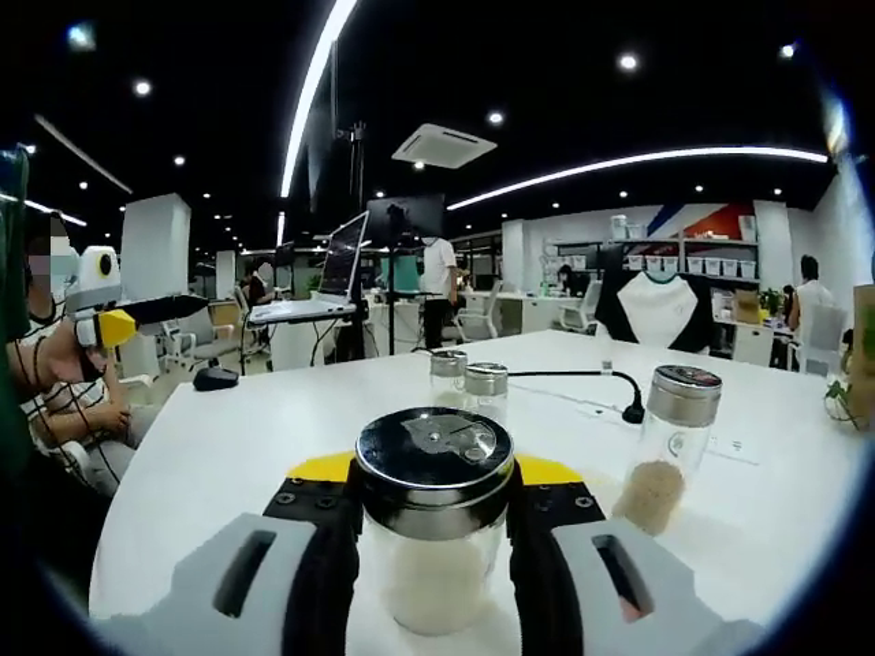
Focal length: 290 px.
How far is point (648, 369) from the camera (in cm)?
51.6
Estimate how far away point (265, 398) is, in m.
0.402
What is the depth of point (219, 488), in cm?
17.7
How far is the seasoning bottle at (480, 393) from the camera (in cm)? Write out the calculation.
True size ≈ 3.9 cm
Edge pixels: (466, 393), (506, 393)
Size in pixels = 506 − 466 = 40 px
Distance from the camera = focal length × true size ÷ size in pixels = 290 × 3.9 ÷ 40 = 28.3 cm
